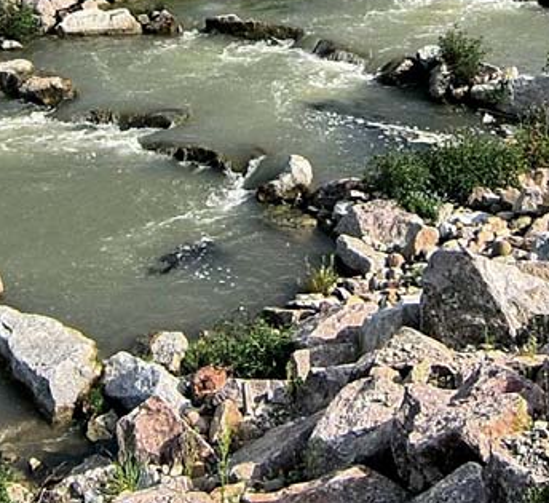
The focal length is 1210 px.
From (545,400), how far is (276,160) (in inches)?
386

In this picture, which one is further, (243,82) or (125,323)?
(243,82)

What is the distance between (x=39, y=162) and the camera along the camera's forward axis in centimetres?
1741

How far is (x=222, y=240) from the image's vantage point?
49.8 ft

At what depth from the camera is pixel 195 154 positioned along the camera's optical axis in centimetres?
1741

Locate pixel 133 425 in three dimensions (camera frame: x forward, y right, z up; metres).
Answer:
(10.13, -1.19, -1.46)

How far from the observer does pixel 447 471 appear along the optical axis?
24.3 ft

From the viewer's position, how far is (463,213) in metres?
14.9

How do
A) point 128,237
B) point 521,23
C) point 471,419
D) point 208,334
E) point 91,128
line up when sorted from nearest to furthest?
point 471,419, point 208,334, point 128,237, point 91,128, point 521,23

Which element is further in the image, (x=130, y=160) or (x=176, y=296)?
(x=130, y=160)

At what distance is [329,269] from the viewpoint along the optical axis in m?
14.1

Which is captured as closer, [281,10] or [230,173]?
[230,173]

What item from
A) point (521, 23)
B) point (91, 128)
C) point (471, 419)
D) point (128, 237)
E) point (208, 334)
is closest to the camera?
point (471, 419)

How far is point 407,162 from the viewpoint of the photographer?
15866 millimetres

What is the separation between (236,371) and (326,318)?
1.07 m

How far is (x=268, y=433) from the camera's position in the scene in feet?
32.9

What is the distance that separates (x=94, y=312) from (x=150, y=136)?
5.12 metres

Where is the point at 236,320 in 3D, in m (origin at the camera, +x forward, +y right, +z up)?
(13.28, -0.41, -0.75)

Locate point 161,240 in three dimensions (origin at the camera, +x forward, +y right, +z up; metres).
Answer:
(15.20, -1.41, 0.14)

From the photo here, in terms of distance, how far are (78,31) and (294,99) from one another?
5.55 m

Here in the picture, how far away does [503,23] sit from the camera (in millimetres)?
22827

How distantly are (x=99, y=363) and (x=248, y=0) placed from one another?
14150mm

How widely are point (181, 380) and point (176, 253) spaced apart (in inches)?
131
